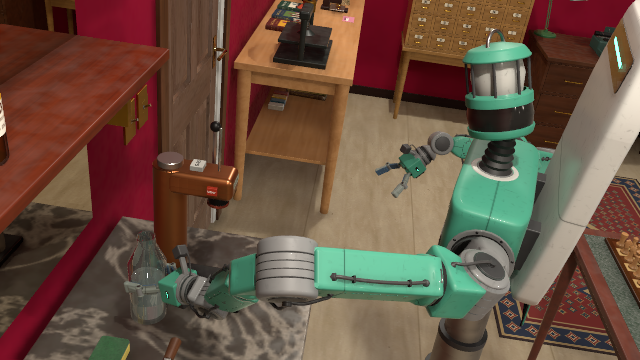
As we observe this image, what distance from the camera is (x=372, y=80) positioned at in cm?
518.9

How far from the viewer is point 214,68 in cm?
289.1

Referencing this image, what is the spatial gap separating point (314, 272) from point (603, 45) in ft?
13.57

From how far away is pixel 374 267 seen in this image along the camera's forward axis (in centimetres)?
100.1

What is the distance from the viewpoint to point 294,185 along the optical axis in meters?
3.83

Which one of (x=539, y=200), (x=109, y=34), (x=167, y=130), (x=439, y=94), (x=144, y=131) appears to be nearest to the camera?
(x=539, y=200)

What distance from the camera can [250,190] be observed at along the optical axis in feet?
12.21

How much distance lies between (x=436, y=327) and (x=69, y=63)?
85.22 inches

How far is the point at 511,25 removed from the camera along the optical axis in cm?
441.8

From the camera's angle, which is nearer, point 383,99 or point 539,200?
point 539,200

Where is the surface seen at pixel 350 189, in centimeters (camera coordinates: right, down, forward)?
(19.3, 6.0, 387.4)

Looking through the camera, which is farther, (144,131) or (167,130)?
(167,130)

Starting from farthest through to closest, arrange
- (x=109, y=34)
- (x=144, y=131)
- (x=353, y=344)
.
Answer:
1. (x=353, y=344)
2. (x=144, y=131)
3. (x=109, y=34)

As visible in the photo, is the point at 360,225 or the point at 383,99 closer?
the point at 360,225

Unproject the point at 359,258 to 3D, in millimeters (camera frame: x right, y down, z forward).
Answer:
(64, 127, 996)

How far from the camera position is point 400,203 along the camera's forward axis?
12.470 feet

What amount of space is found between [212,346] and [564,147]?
906mm

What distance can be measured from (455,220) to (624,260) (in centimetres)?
132.0

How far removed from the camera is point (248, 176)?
386.2 cm

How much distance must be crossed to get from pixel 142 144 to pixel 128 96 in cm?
83.7

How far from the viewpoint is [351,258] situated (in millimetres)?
991

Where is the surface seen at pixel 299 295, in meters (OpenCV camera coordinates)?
(-0.031, 0.176, 0.936)

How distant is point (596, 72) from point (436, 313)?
2.065 ft
